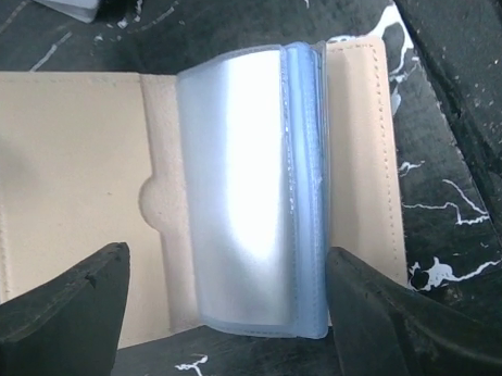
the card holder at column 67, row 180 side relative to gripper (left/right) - left
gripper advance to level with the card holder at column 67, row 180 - 32 millimetres
